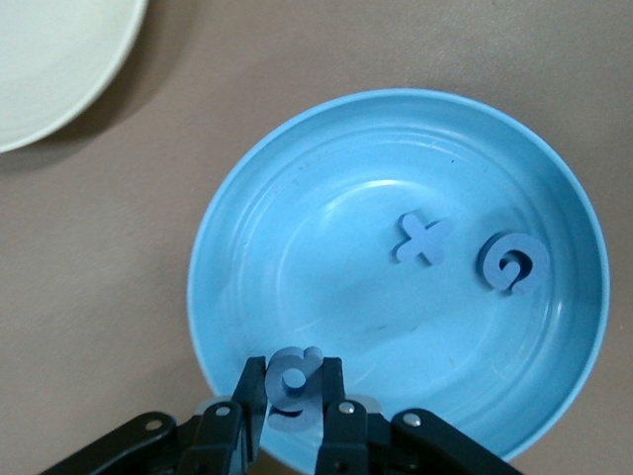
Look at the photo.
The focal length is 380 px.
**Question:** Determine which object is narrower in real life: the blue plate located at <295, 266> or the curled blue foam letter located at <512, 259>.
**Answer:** The curled blue foam letter

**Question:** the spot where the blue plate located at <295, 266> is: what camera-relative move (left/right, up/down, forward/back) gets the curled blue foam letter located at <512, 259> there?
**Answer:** Left by 110 mm; down by 4 mm; forward by 7 mm

